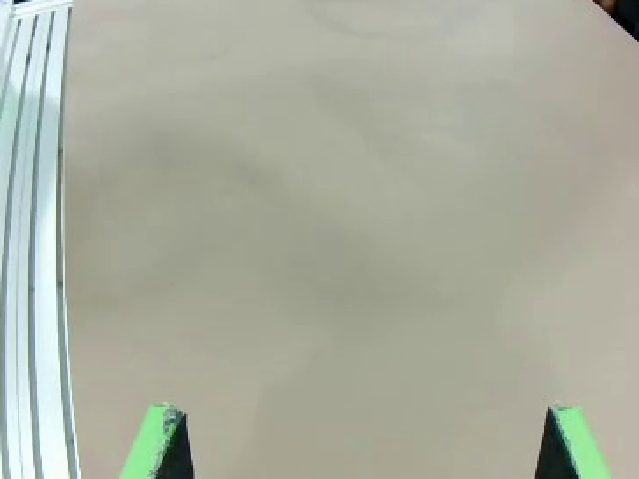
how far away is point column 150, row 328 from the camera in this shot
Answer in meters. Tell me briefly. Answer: I'd say 0.379 m.
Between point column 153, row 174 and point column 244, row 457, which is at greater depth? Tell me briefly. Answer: It's point column 153, row 174.
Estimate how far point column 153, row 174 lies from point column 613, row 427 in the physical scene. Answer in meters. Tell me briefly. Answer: Around 0.365 m.
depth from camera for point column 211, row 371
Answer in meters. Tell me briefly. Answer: Close to 0.361 m.
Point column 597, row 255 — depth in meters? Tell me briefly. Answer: Roughly 0.422 m from the viewpoint.
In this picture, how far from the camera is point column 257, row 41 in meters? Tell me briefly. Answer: That's 0.595 m.
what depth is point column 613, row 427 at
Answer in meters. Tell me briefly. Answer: I'd estimate 0.334 m.
